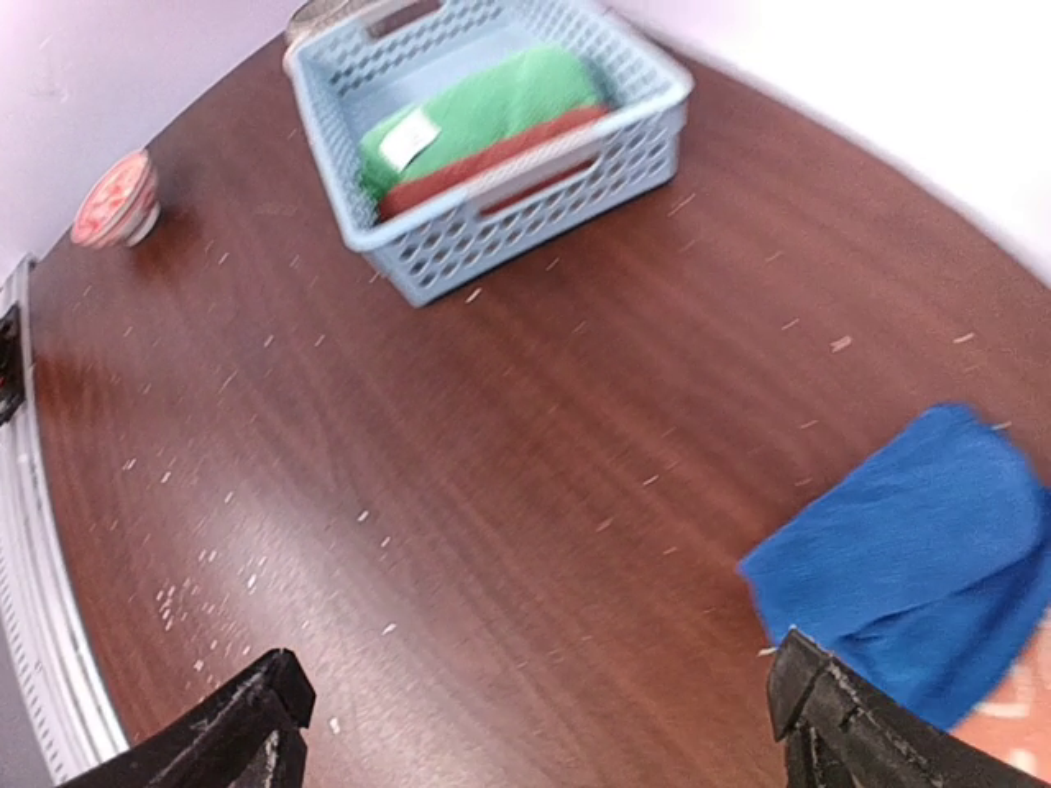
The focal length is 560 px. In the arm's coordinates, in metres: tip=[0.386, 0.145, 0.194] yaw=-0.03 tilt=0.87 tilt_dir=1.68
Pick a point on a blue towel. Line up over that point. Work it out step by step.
Blue towel: pixel (913, 570)
Spot straight below the gripper: (605, 656)
Gap right in the picture ≈ 0.135 m
Gap up in the picture ≈ 0.020 m
Picture right, in the arm's axes = (cos(yaw), sin(yaw)) = (cos(-0.03), sin(-0.03)) = (1.000, -0.030)
Picture up, in the arm's axes = (-sin(yaw), cos(yaw)) = (0.030, 1.000)
Move = gap right × picture right + gap up × picture up = 0.135 × (1.000, -0.030) + 0.020 × (0.030, 1.000) = (0.136, 0.016) m
Target = tip + move = (0.386, 0.145) + (0.136, 0.016) = (0.522, 0.161) m
Distance to move = √(0.136² + 0.016²) = 0.137 m
Lined up before moving (within 0.02 m)? 0.137 ≥ 0.02, so no
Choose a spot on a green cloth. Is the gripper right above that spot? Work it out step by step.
Green cloth: pixel (542, 82)
Spot straight below the gripper: (605, 656)
Gap right in the picture ≈ -0.011 m
Gap up in the picture ≈ 0.335 m
Picture right, in the arm's axes = (cos(yaw), sin(yaw)) = (cos(-0.03), sin(-0.03)) = (1.000, -0.030)
Picture up, in the arm's axes = (-sin(yaw), cos(yaw)) = (0.030, 1.000)
Move = gap right × picture right + gap up × picture up = -0.011 × (1.000, -0.030) + 0.335 × (0.030, 1.000) = (-0.001, 0.335) m
Target = tip + move = (0.386, 0.145) + (-0.001, 0.335) = (0.385, 0.480) m
Distance to move = √((-0.001)² + 0.335²) = 0.335 m
Lined up (within 0.02 m)? 0.335 ≥ 0.02, so no
